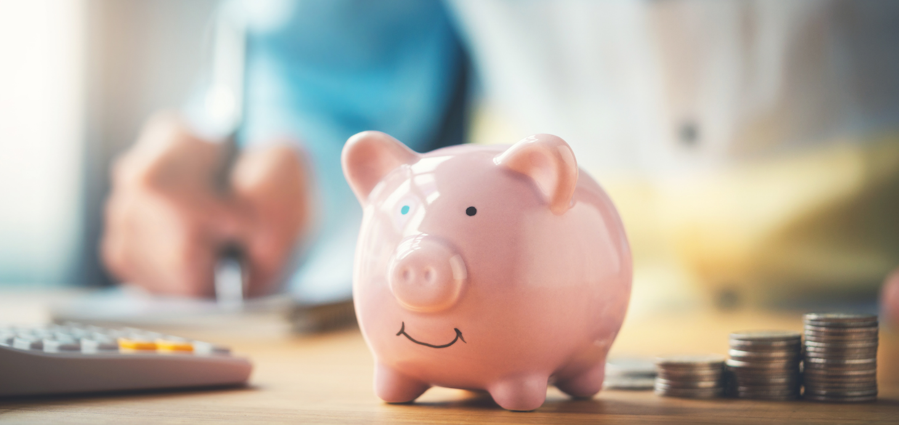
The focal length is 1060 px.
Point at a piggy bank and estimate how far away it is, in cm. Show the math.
Location: (484, 268)
Endpoints: (344, 174), (609, 347)
Apparent size = √((609 - 344)² + (347 - 174)²) = 316 px
Actual size ≈ 10.2 cm
Distance = focal length × actual size / apparent size = 1060 × 10.2 / 316 = 34.2 cm
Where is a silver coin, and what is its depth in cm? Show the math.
Location: (842, 344)
Endpoints: (805, 344), (877, 345)
Apparent size = √((877 - 805)² + (345 - 344)²) = 72 px
Actual size ≈ 2.3 cm
Distance = focal length × actual size / apparent size = 1060 × 2.3 / 72 = 33.9 cm
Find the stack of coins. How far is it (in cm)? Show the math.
Location: (840, 358)
Endpoints: (838, 313), (842, 401)
Apparent size = √((842 - 838)² + (401 - 313)²) = 88 px
Actual size ≈ 3.0 cm
Distance = focal length × actual size / apparent size = 1060 × 3.0 / 88 = 36.1 cm
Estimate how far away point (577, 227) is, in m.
0.34
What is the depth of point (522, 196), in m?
0.34
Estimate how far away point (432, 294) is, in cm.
32.7
